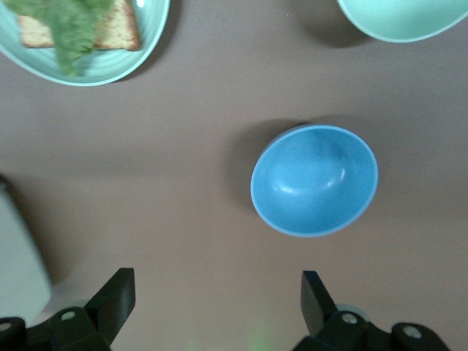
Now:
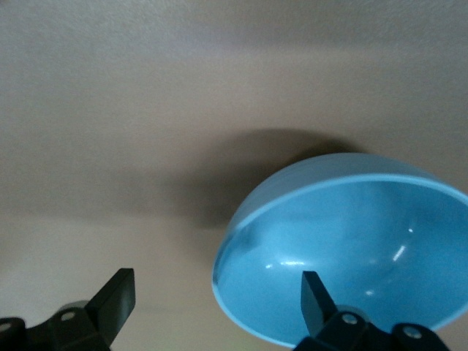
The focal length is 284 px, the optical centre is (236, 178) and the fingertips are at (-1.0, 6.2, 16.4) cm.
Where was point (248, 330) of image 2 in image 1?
[270, 224]
